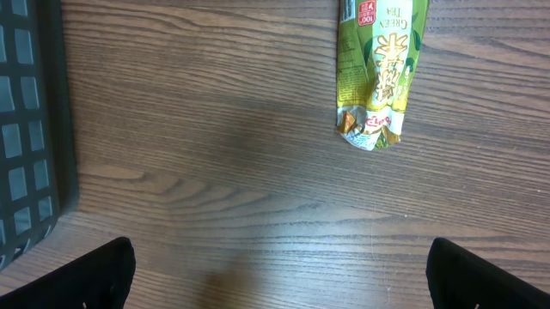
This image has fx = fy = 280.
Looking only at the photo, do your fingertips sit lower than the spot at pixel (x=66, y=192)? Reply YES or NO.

YES.

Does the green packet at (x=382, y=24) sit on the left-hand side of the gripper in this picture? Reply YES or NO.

NO.

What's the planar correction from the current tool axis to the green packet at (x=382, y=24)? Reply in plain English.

In gripper coordinates, pointing the fingers straight at the green packet at (x=382, y=24) calls for a shift of 2.8 inches right and 2.7 inches up.

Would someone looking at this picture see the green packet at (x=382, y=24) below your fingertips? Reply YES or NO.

NO.

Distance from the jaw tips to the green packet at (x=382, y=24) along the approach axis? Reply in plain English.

The forward distance from the fingertips along the gripper's axis to the green packet at (x=382, y=24) is 5.3 inches.

